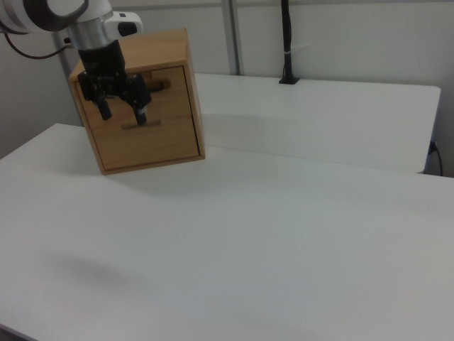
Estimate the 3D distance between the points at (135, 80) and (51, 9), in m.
0.195
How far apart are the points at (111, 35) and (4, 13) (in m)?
0.168
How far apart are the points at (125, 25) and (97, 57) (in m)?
0.075
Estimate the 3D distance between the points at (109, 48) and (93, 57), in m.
0.032
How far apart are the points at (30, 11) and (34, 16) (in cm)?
0.9
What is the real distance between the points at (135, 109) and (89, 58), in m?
0.126
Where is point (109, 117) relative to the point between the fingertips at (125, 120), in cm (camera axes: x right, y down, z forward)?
-3.8, -0.8, 2.1
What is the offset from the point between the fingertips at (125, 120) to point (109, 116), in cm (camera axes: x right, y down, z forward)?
-3.8, -1.0, 2.0
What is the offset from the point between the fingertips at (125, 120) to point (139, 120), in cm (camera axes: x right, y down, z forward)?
3.7, 0.4, -3.6
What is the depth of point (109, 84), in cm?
81.1
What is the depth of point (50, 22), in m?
0.645
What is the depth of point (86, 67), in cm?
78.5
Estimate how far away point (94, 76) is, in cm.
78.9
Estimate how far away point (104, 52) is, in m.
0.764
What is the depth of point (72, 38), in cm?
74.8
